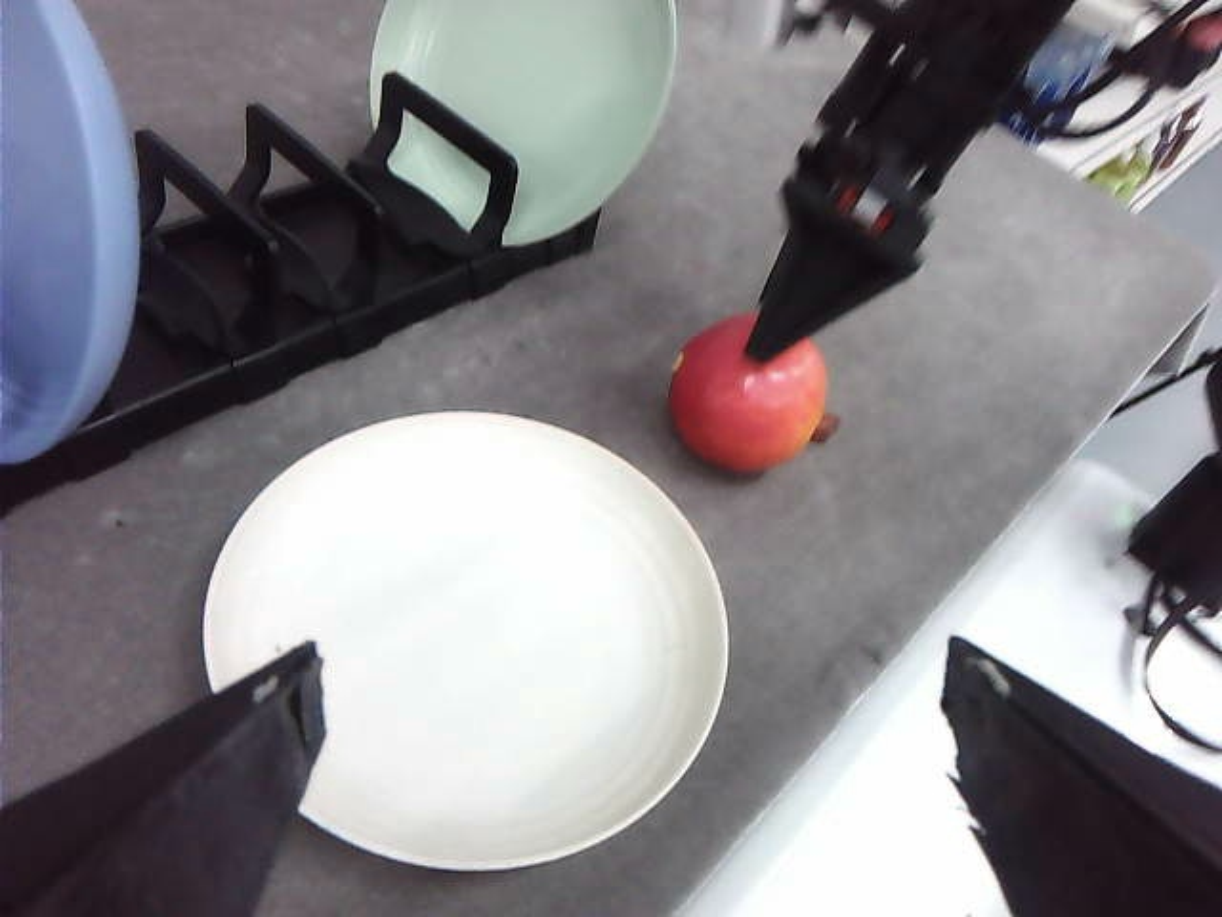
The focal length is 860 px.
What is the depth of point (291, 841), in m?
0.298
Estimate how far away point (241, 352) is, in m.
0.406
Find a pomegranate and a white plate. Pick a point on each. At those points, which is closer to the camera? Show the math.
Pomegranate: at (745, 411), depth ≈ 42.4 cm
White plate: at (506, 600), depth ≈ 37.6 cm
Compare the depths: 37.6 < 42.4
Closer to the camera: white plate
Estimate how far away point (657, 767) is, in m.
0.331
